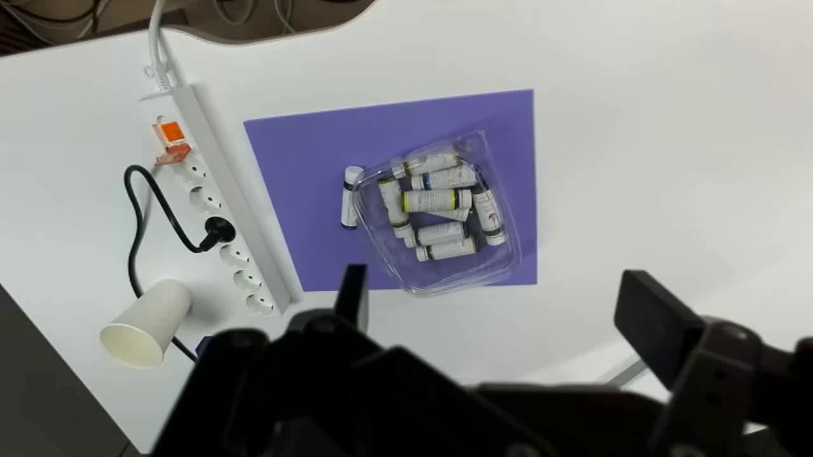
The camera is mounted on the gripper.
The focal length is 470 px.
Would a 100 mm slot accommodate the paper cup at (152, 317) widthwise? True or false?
true
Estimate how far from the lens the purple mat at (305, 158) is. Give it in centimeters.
Looks like 56.3 cm.
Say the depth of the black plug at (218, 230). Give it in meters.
Its depth is about 0.593 m.
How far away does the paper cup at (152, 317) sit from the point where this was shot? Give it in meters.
Close to 0.651 m.
